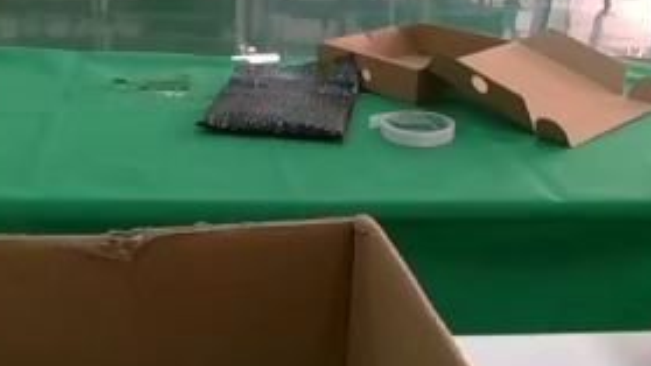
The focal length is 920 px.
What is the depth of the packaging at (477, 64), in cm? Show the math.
Physical size ≈ 41.0 cm
Opposite edges: (363, 33), (646, 112)
Apparent size = √((646 - 363)² + (112 - 33)²) = 294 px
Distance from the camera = focal length × physical size / apparent size = 920 × 41.0 / 294 = 128.3 cm
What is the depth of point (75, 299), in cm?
41.3
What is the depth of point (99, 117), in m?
1.141
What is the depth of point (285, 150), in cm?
104.2
